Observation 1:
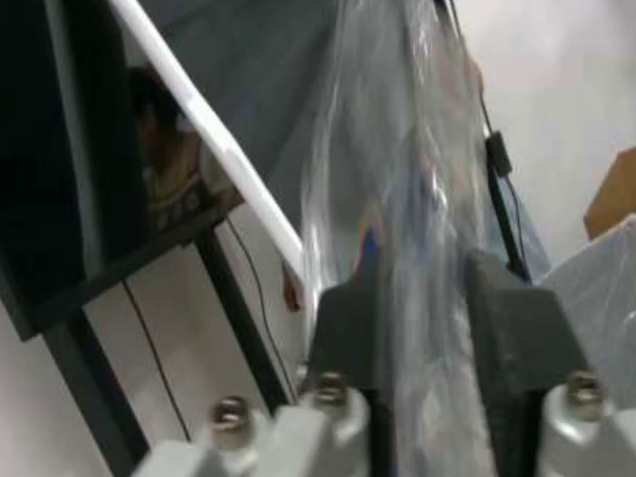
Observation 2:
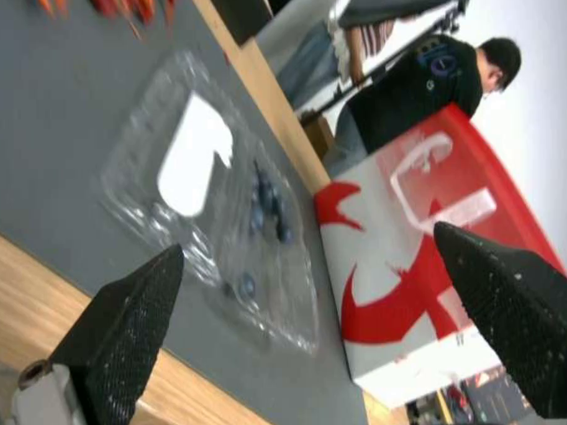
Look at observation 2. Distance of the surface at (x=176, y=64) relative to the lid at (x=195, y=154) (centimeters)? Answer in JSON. {"estimate_cm": 10.6}
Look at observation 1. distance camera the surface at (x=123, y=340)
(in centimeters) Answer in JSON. {"estimate_cm": 90.3}
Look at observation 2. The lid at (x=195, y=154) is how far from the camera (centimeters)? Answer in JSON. {"estimate_cm": 27.9}
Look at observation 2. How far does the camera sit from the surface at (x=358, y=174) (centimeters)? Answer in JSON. {"estimate_cm": 57.6}
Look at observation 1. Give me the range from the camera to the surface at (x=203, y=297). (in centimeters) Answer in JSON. {"estimate_cm": 115.0}
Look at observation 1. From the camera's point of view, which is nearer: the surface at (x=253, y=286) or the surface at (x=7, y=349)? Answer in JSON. {"estimate": "surface at (x=7, y=349)"}
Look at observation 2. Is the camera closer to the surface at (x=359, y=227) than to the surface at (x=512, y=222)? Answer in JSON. {"estimate": false}
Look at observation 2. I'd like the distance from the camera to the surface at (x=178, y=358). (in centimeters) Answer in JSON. {"estimate_cm": 19.4}
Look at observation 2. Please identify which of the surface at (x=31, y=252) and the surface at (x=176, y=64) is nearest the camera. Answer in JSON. {"estimate": "surface at (x=31, y=252)"}
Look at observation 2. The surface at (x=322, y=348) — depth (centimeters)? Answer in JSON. {"estimate_cm": 39.8}
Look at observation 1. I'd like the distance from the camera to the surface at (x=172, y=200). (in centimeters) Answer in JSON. {"estimate_cm": 82.8}
